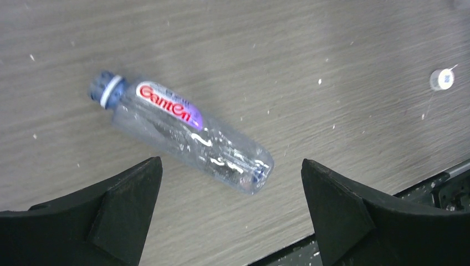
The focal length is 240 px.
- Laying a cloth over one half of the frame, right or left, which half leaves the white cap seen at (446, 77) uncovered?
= left
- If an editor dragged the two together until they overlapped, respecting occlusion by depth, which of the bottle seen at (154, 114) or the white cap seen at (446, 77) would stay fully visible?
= the bottle
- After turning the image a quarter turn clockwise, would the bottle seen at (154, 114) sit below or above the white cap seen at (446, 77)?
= above
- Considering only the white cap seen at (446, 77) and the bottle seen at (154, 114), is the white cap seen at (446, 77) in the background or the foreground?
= the background
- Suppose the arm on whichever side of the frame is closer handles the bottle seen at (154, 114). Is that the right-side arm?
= no
